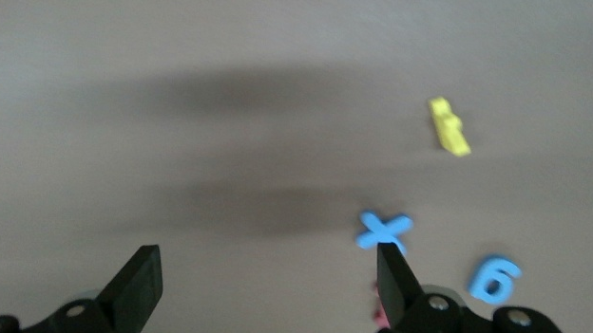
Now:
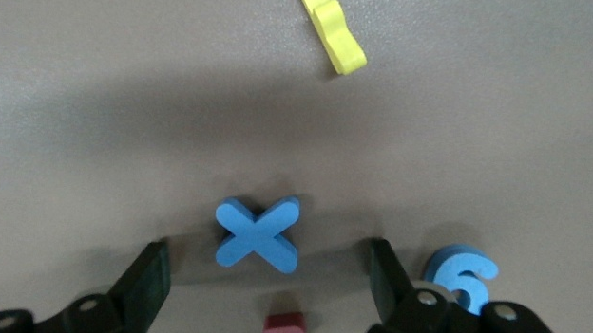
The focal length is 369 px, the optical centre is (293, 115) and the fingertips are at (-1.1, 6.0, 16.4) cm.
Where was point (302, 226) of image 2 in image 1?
[413, 232]
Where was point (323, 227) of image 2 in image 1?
[424, 235]
